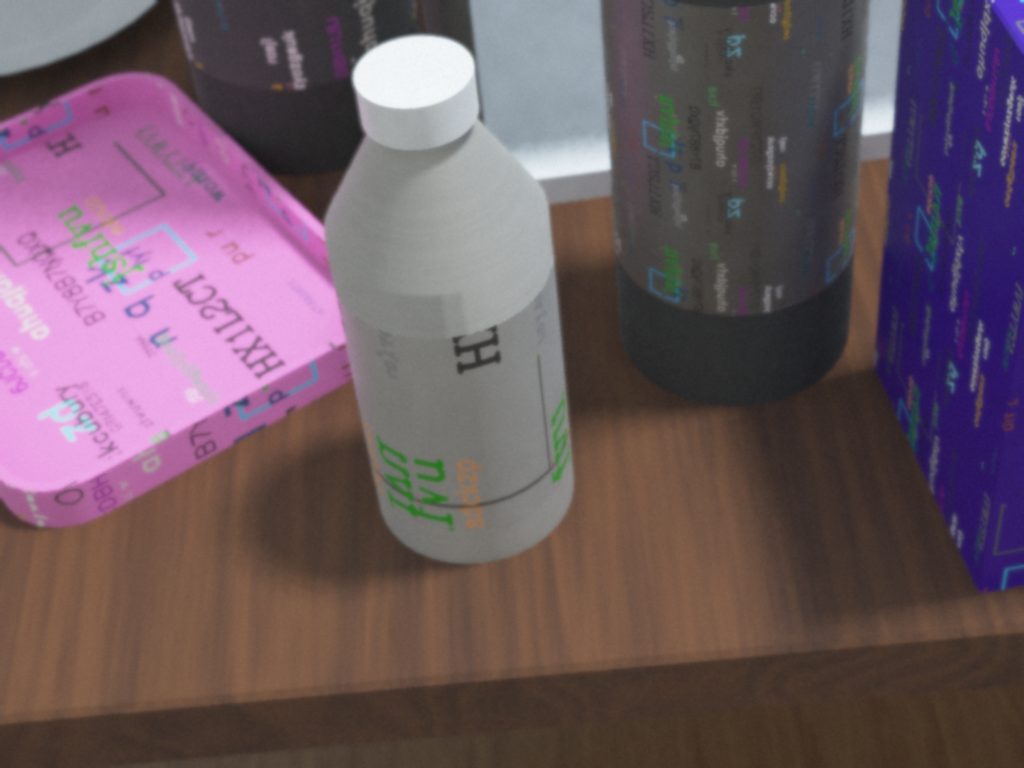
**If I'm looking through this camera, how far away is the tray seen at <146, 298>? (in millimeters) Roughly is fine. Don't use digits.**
Six hundred thirty-five millimetres.

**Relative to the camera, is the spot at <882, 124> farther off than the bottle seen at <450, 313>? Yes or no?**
Yes.

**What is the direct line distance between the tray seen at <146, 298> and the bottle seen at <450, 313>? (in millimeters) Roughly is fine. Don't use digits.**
Two hundred millimetres.

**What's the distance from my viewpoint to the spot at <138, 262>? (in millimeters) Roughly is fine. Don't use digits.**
Six hundred forty-nine millimetres.

